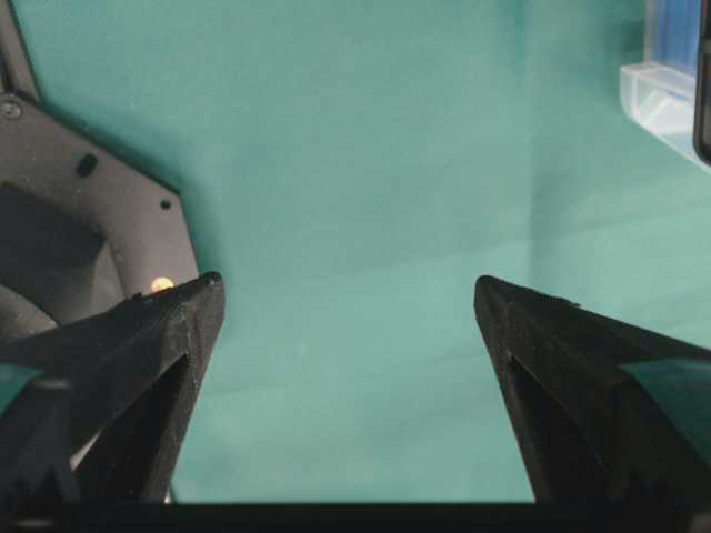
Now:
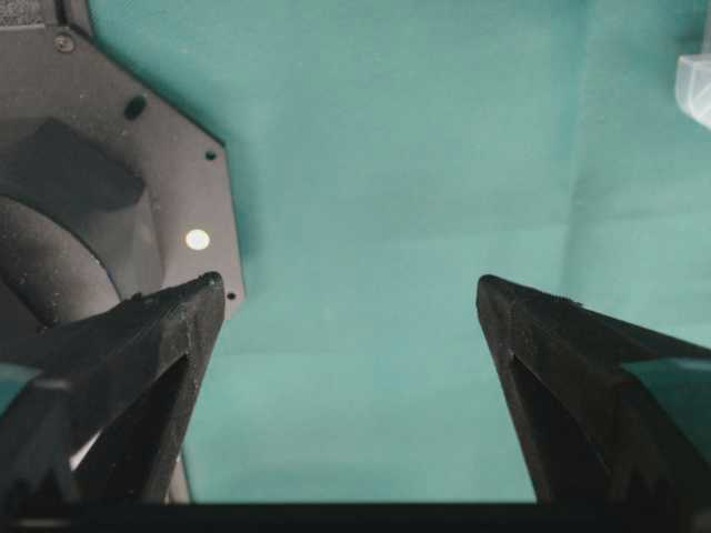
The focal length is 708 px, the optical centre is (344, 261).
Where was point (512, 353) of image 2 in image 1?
on the gripper
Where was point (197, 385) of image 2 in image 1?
on the gripper
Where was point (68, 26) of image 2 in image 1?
[13, 93]
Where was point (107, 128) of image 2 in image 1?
[63, 186]
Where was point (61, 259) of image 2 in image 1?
[22, 321]
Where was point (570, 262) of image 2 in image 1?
[537, 276]
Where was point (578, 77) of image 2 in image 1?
[522, 96]
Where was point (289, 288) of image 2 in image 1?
[260, 324]
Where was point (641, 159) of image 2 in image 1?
[596, 169]
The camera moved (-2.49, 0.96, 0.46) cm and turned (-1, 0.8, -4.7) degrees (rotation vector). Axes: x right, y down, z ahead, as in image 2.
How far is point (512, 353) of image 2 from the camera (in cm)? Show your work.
In image 1: it moves with the camera, so can't triangulate
Estimated depth ~ 14.3 cm
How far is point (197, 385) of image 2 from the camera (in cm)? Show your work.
In image 1: it moves with the camera, so can't triangulate
Estimated depth ~ 15.0 cm
